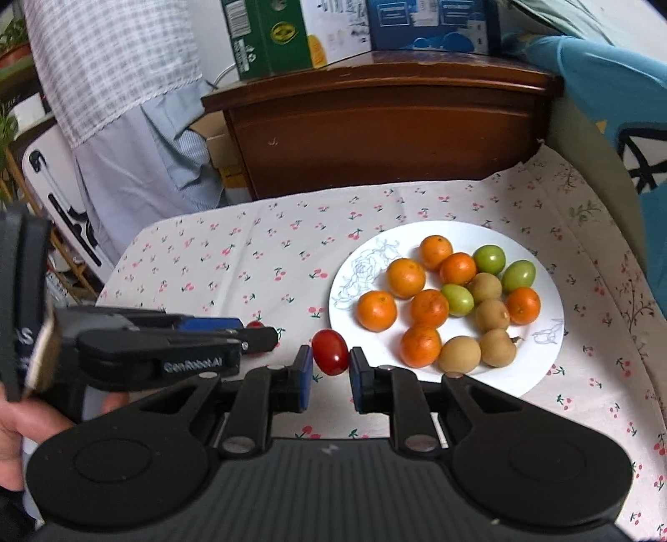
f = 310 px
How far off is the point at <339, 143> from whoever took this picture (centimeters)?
40.1 cm

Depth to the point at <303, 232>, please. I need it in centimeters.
35.8 cm

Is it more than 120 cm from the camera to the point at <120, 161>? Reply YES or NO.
NO

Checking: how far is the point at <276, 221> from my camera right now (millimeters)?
383 mm

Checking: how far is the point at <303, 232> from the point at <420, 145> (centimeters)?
19.7 cm

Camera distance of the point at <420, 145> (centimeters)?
37.6 cm

